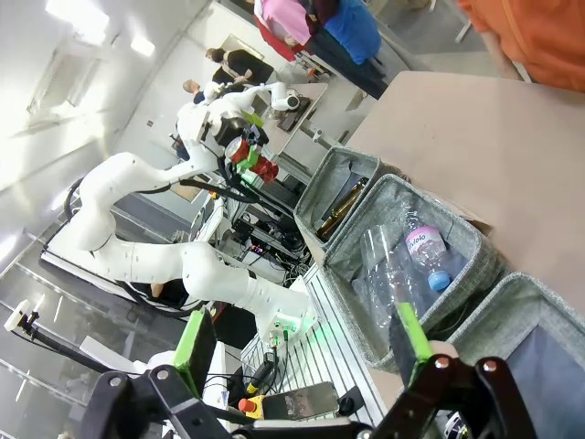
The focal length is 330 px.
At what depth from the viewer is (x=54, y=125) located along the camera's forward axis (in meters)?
2.485

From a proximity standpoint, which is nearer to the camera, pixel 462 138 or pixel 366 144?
pixel 462 138

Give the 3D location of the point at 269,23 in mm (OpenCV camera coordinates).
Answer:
(-205, -1684, 2399)

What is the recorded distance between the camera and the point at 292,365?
3.029 ft

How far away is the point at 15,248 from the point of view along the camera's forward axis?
2665 millimetres

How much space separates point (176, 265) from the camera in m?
0.899

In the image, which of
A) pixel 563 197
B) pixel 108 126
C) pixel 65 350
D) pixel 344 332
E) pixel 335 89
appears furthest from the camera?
pixel 108 126

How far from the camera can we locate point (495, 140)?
0.506m

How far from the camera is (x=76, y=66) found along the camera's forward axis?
2244 mm

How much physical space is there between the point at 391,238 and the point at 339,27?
170.2cm

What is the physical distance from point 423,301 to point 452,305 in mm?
123

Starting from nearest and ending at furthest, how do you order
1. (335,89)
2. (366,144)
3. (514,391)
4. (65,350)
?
(514,391), (65,350), (366,144), (335,89)

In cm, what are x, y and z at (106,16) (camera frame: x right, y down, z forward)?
(-165.0, -185.2, 217.3)

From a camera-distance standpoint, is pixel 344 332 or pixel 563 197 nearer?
pixel 563 197

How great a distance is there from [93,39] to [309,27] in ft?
6.296

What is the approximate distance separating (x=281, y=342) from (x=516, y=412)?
97.5 centimetres

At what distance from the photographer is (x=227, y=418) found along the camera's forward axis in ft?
2.014

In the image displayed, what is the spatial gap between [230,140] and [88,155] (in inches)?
158.58

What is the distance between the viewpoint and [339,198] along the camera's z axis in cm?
88.8

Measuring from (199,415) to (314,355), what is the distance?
2.802ft

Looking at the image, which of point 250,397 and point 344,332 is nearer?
point 344,332

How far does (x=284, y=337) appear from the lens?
3.209ft

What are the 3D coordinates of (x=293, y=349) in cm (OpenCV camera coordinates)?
(0.0, 37.3, 95.8)
